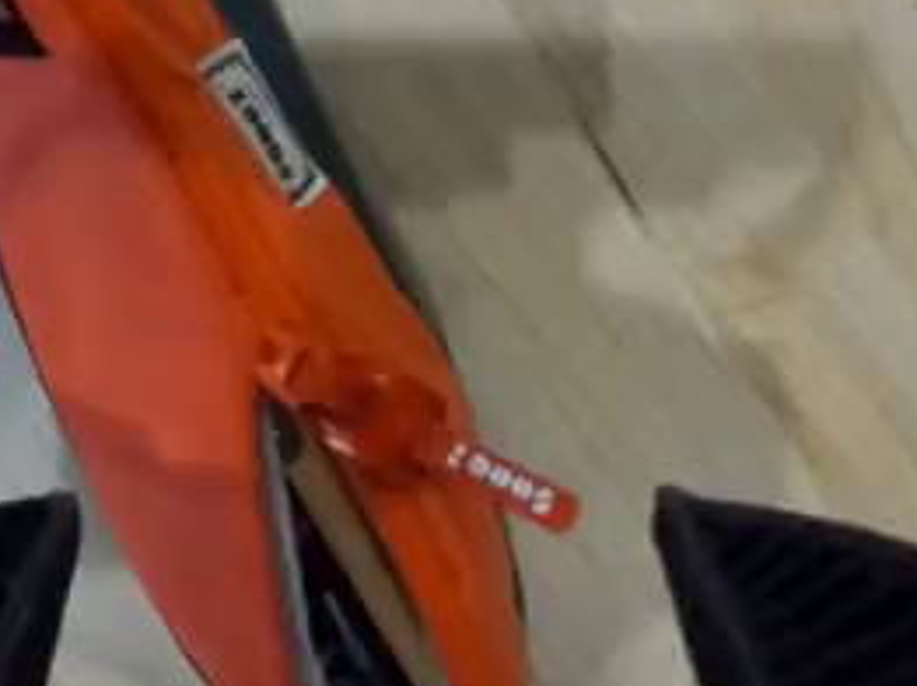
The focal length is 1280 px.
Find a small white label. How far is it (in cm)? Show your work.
Location: (232, 75)
Edge pixels: (216, 49), (309, 201)
Size in pixels = √((309 - 216)² + (201 - 49)²) = 178 px
Physical size ≈ 3.4 cm
Distance from the camera = focal length · physical size / size in pixels = 1280 · 3.4 / 178 = 24.4 cm
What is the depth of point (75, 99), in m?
0.230
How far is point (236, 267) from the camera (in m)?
0.225
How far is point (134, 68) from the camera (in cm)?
22.0
